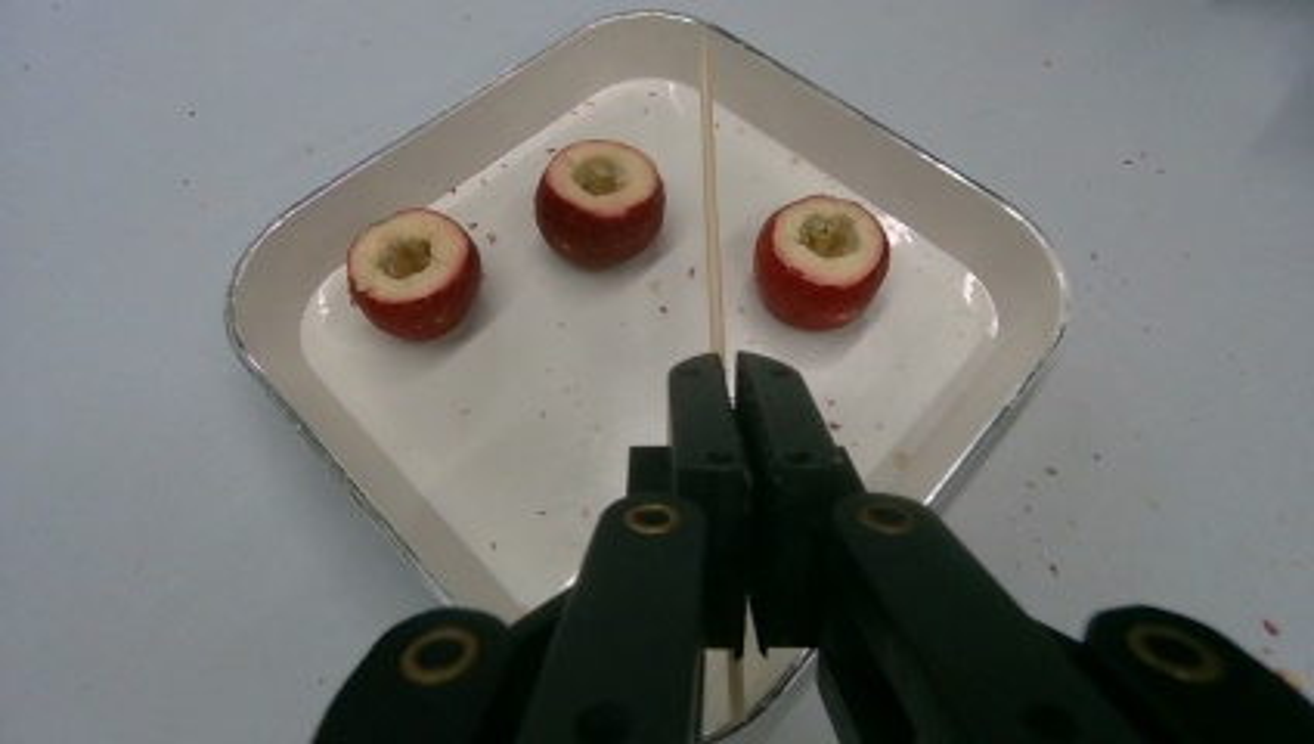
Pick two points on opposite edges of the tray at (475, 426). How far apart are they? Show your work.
Actual span ≈ 15.3 cm
Opposite edges: (367, 505), (931, 156)
Span in the image = √((931 − 367)² + (505 − 156)²) = 663 px
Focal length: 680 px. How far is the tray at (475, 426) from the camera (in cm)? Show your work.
Distance from the camera = focal length × actual span / span in the image = 680 × 15.3 / 663 = 15.7 cm
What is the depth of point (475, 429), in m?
0.150
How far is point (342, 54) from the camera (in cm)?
21.4
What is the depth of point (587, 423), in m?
0.150
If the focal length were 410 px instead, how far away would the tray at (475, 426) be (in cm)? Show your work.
Distance from the camera = focal length × actual span / span in the image = 410 × 15.3 / 663 = 9.5 cm
